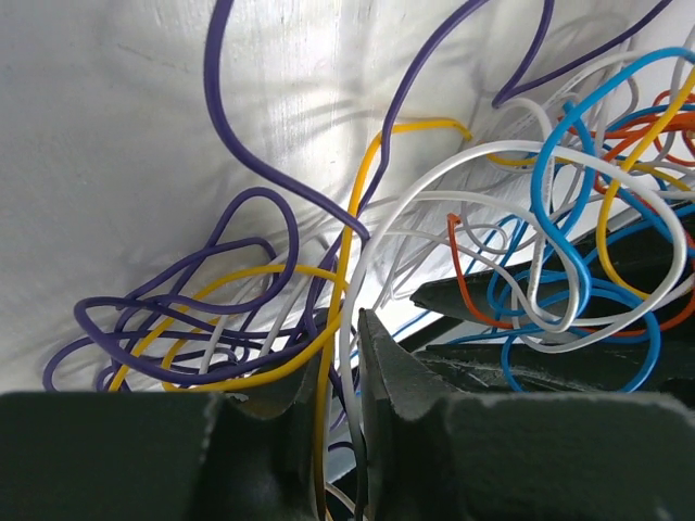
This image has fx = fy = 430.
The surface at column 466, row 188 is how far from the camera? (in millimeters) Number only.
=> 159
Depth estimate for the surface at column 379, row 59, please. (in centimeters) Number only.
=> 9.2
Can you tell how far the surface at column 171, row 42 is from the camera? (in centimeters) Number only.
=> 6.6
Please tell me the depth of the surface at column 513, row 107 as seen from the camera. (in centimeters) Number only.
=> 12.9
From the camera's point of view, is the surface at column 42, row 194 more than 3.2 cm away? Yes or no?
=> Yes.
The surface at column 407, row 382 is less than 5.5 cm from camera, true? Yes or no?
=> No.
